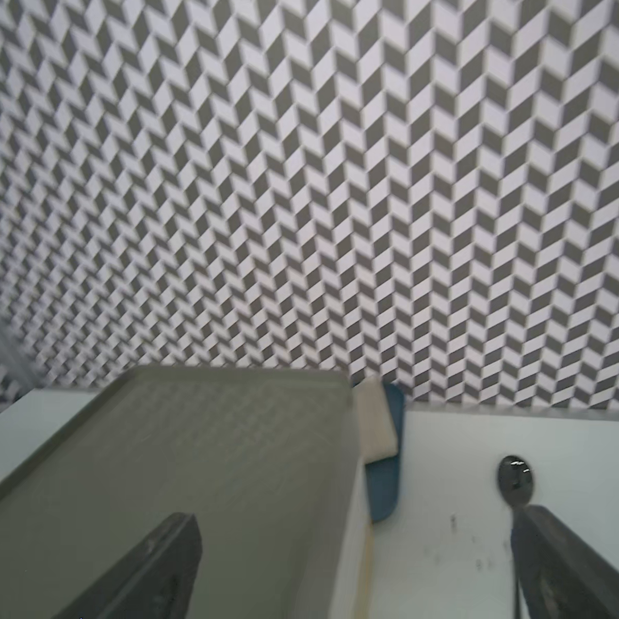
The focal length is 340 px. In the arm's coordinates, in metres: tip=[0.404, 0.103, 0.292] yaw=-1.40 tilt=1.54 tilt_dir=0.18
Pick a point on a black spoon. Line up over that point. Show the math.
Black spoon: at (516, 478)
Where the gripper would land: below the image
Offset right in the image ≈ 0.170 m
Offset up in the image ≈ 0.210 m
Image right, in the arm's axes = (cos(yaw), sin(yaw)) = (cos(-1.40), sin(-1.40)) = (0.170, -0.985)
Image up, in the arm's axes = (-sin(yaw), cos(yaw)) = (0.985, 0.170)
Move = offset right × image right + offset up × image up = 0.170 × (0.170, -0.985) + 0.210 × (0.985, 0.170) = (0.236, -0.132) m
Goal = tip + move = (0.404, 0.103) + (0.236, -0.132) = (0.640, -0.029) m
Distance to move = √(0.236² + (-0.132)²) = 0.270 m
Lined up before moving (within 0.02 m)? 0.270 ≥ 0.02, so no
